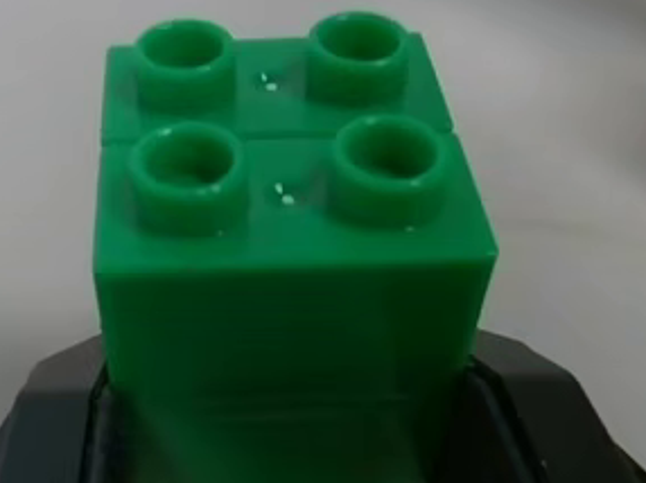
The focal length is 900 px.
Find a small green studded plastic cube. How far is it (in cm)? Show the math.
Location: (294, 265)
Opposite edges: (95, 269), (494, 253)
Apparent size = √((494 − 95)² + (269 − 253)²) = 399 px
True size ≈ 3.3 cm
Depth = focal length × true size / apparent size = 900 × 3.3 / 399 = 7.4 cm
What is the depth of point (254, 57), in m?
0.095
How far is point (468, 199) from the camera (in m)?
0.078
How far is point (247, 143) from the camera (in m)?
0.085
